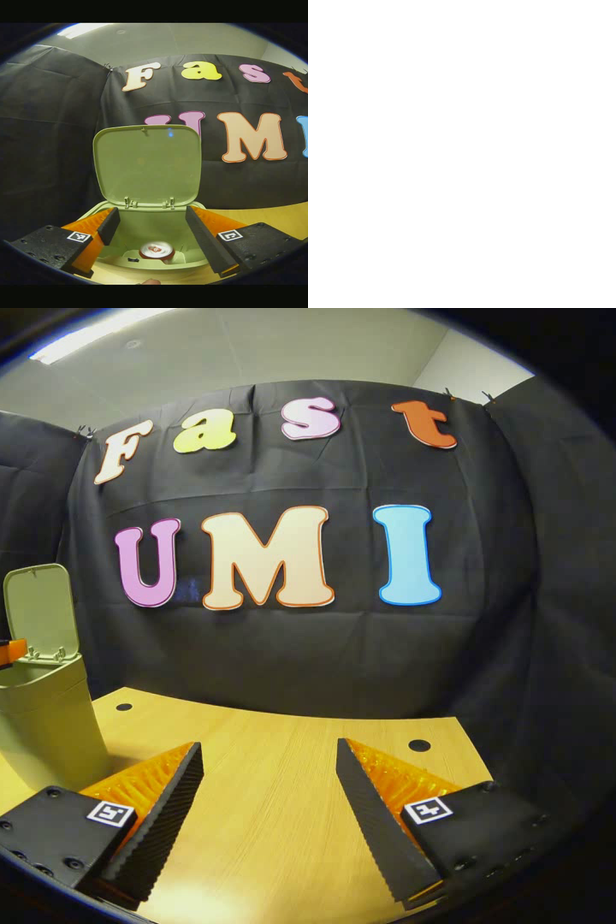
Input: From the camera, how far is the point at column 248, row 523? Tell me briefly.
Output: Somewhere near 69.8 cm.
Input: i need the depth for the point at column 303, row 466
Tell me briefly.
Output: About 66.6 cm.
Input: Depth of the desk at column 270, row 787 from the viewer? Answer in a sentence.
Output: The desk at column 270, row 787 sits about 41.6 cm away.
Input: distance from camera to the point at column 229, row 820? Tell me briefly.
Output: 31.2 cm, roughly.
